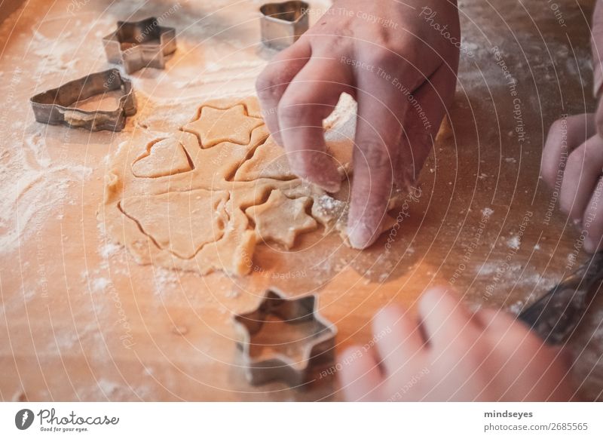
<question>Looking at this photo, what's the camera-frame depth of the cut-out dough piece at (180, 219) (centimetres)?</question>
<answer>50.6</answer>
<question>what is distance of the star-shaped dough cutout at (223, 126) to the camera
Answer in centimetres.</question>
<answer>55.6</answer>
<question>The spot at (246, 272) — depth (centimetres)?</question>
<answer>48.5</answer>
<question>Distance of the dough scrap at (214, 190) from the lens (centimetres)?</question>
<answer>52.1</answer>
